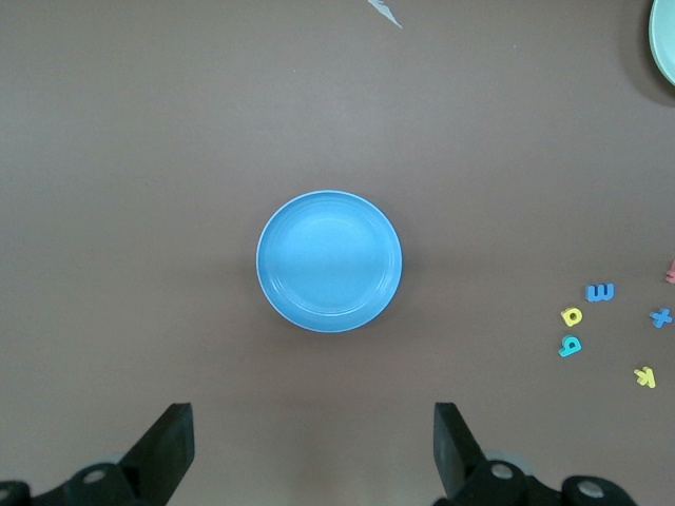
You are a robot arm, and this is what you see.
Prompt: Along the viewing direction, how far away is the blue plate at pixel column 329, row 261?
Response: 573 mm

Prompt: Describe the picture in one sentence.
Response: A blue plate sits on a grey-brown surface with small colourful letters to its right, part of a pale turquoise object at the top right corner, and dark gripper fingers at the bottom.

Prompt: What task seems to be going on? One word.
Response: Sorting

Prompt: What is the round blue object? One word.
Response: Plate

